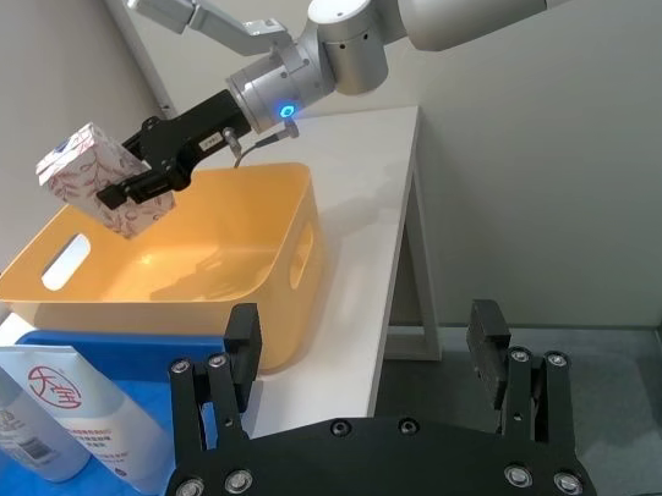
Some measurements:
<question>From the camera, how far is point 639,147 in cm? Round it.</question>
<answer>77</answer>
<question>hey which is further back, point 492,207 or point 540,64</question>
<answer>point 492,207</answer>
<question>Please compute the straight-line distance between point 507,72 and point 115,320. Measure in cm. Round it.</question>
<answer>64</answer>
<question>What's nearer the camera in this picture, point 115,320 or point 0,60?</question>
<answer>point 115,320</answer>
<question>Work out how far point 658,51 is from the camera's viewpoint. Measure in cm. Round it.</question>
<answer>67</answer>
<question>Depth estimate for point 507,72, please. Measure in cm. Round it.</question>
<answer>73</answer>
